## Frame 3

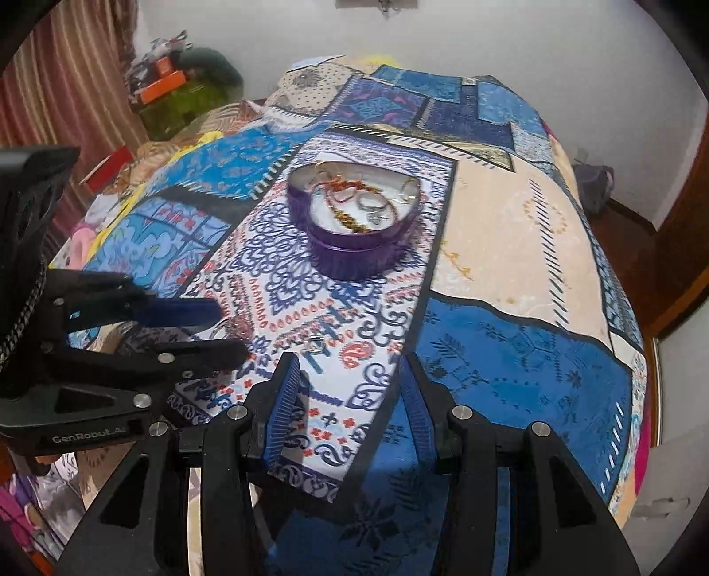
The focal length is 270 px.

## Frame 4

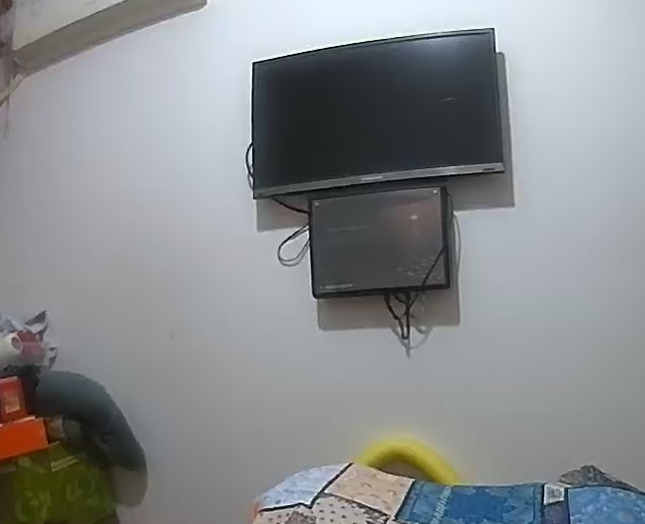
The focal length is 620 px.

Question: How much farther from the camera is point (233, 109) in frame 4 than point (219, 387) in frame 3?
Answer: 72.5 in

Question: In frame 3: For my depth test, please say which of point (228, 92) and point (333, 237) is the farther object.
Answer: point (228, 92)

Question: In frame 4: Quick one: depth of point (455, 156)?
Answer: about 65.4 in

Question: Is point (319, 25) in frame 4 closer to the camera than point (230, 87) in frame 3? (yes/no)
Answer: no

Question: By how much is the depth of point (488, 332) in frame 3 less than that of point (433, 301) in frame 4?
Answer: 62.6 in

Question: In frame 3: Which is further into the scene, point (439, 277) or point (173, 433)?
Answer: point (439, 277)

